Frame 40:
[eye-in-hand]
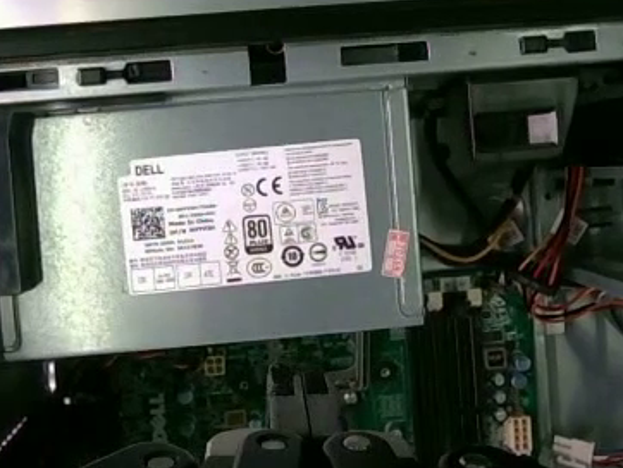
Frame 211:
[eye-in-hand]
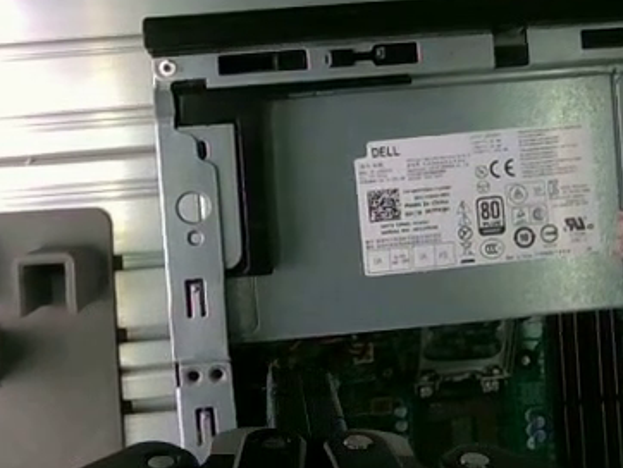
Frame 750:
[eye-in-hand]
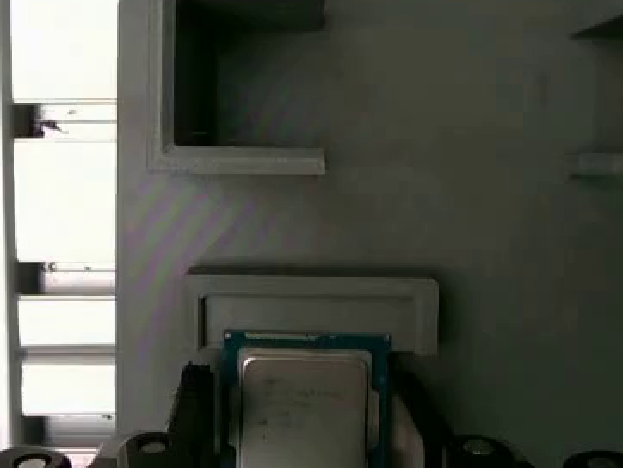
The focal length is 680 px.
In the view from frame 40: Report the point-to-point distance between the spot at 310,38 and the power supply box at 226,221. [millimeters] Approximately 62mm.
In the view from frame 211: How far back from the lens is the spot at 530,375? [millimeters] Approximately 377mm.
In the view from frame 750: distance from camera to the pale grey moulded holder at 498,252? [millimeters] Approximately 168mm.
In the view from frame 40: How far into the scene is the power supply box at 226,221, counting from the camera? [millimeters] Approximately 215mm.
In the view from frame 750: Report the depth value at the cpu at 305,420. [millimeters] Approximately 156mm.
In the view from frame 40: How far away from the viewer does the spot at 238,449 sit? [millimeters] Approximately 116mm.
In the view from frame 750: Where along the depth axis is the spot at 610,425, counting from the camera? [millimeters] Approximately 175mm.
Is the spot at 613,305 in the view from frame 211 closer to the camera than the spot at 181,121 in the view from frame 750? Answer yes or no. No.
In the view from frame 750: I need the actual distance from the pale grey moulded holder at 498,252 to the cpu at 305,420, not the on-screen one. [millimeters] Approximately 61mm.
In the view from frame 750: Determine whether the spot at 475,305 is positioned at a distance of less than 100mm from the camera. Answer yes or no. No.
